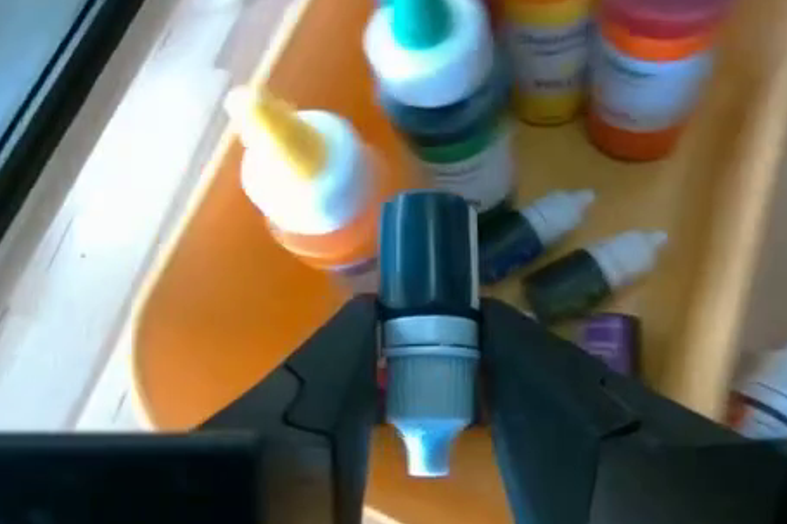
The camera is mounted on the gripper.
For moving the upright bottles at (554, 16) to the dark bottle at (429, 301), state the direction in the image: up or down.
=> down
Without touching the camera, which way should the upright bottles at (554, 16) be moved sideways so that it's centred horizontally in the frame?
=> left
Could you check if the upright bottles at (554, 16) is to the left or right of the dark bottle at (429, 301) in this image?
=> right
